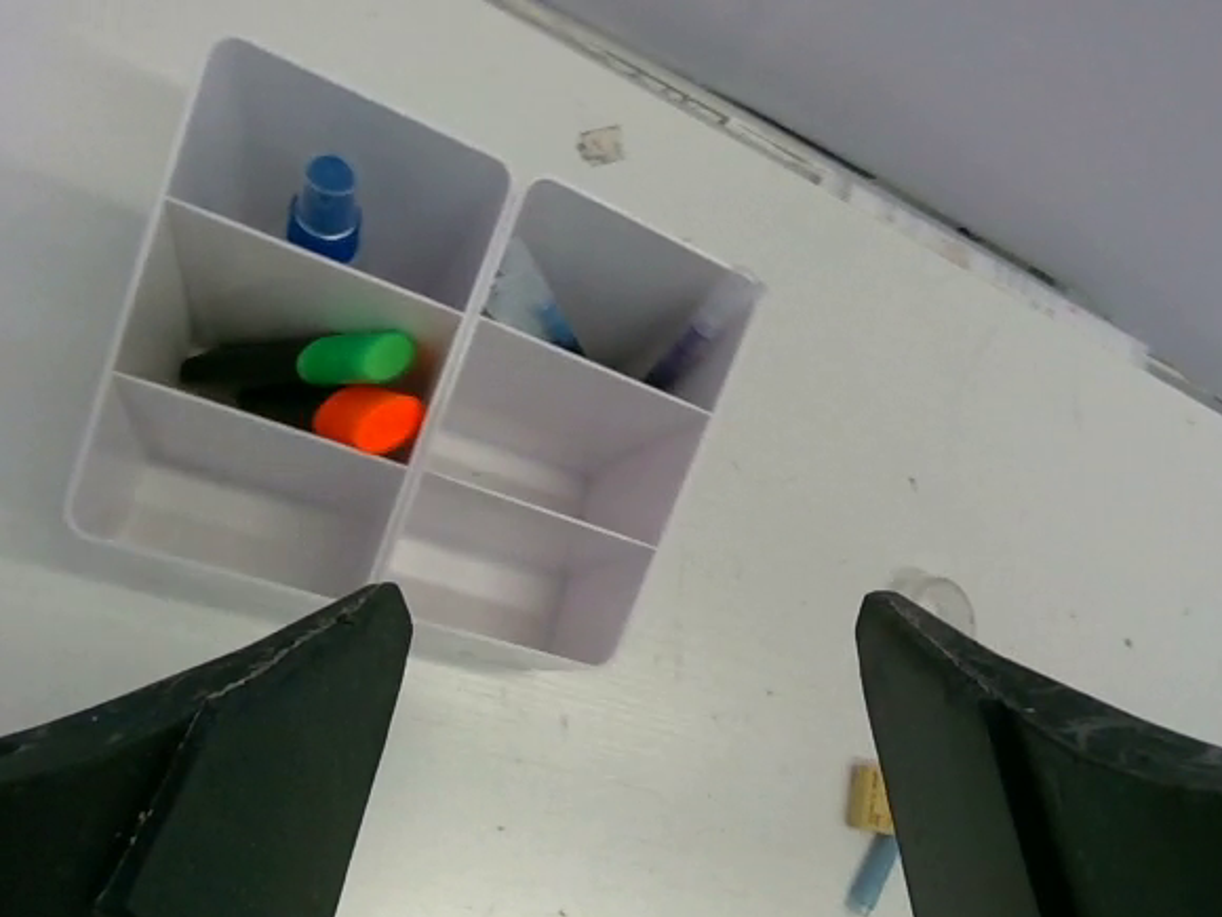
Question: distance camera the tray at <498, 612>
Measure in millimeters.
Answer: about 374 millimeters

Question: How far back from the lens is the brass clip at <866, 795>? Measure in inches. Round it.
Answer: about 17 inches

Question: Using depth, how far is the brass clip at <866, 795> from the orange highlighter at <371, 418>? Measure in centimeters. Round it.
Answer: about 31 centimeters

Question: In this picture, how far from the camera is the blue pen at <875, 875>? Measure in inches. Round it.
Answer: about 17 inches

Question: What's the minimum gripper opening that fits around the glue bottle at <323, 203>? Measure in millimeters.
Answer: about 20 millimeters

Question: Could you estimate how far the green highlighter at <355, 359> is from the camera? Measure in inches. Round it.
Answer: about 11 inches

